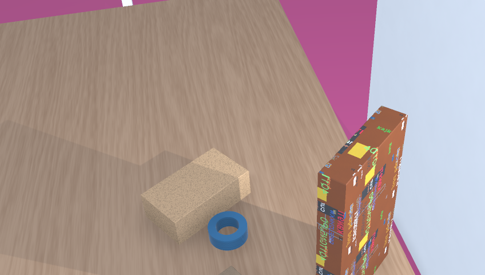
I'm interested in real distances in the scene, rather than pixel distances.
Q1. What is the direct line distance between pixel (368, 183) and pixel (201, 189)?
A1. approximately 28.7 cm

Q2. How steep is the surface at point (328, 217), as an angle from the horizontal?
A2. approximately 90°

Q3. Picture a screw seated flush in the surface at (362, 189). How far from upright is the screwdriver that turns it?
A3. approximately 90°

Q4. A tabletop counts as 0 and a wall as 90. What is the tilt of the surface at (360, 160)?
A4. approximately 0°

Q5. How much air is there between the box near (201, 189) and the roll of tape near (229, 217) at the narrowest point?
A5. approximately 0.9 cm

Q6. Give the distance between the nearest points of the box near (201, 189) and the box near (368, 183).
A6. approximately 18.5 cm

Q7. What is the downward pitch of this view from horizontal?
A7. approximately 39°

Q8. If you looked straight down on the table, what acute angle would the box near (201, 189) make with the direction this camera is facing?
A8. approximately 50°

